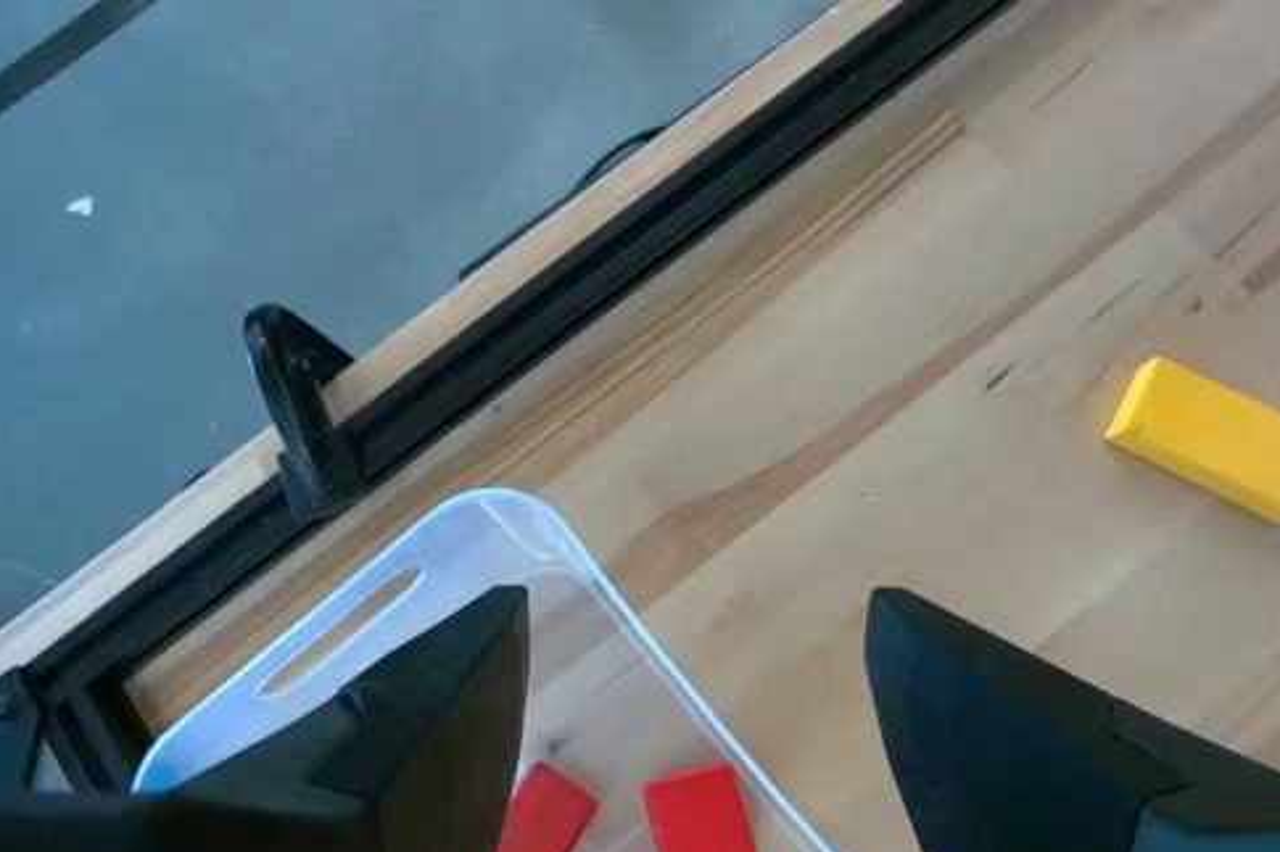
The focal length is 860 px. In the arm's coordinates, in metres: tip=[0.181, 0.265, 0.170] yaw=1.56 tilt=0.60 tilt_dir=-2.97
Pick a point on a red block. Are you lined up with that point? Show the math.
Red block: at (695, 808)
Where the gripper would land if it went straight down: (733, 667)
Gap right in the picture ≈ -0.012 m
Gap up in the picture ≈ -0.043 m
Picture right, in the arm's axes = (cos(yaw), sin(yaw)) = (cos(1.56), sin(1.56)) = (0.011, 1.000)
Picture up, in the arm's axes = (-sin(yaw), cos(yaw)) = (-1.000, 0.011)
Move = gap right × picture right + gap up × picture up = -0.012 × (0.011, 1.000) + (-0.043) × (-1.000, 0.011) = (0.043, -0.012) m
Goal = tip + move = (0.181, 0.265) + (0.043, -0.012) = (0.224, 0.253) m
Length of the move = √(0.043² + (-0.012)²) = 0.045 m
Lined up (within 0.02 m)? 0.045 ≥ 0.02, so no
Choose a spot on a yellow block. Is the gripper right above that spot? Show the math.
Yellow block: at (1194, 426)
Where the gripper would land if it went straight down: (733, 667)
Gap right in the picture ≈ 0.152 m
Gap up in the picture ≈ 0.076 m
Picture right, in the arm's axes = (cos(yaw), sin(yaw)) = (cos(1.56), sin(1.56)) = (0.011, 1.000)
Picture up, in the arm's axes = (-sin(yaw), cos(yaw)) = (-1.000, 0.011)
Move = gap right × picture right + gap up × picture up = 0.152 × (0.011, 1.000) + 0.076 × (-1.000, 0.011) = (-0.074, 0.153) m
Goal = tip + move = (0.181, 0.265) + (-0.074, 0.153) = (0.107, 0.418) m
Length of the move = √((-0.074)² + 0.153²) = 0.170 m
Lined up (within 0.02 m)? 0.170 ≥ 0.02, so no
